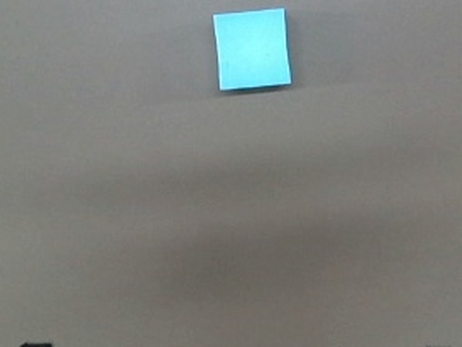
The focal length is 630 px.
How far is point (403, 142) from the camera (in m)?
0.58
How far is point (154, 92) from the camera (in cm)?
56.8
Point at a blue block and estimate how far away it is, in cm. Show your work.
Position in the image: (249, 36)
Edge pixels: (248, 12), (255, 88)
Apparent size = √((255 − 248)² + (88 − 12)²) = 76 px
Actual size ≈ 6.6 cm
Depth = focal length × actual size / apparent size = 630 × 6.6 / 76 = 54.7 cm
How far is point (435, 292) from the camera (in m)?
0.61
